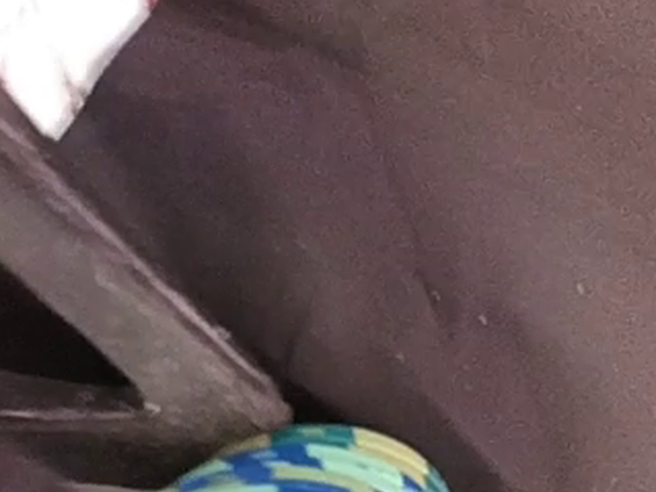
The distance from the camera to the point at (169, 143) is 9.9cm.
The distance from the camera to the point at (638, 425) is 9.3cm.
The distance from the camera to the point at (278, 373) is 9.6cm.
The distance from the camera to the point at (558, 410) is 9.4cm.
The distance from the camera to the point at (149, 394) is 7.4cm.
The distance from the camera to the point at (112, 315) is 6.8cm.
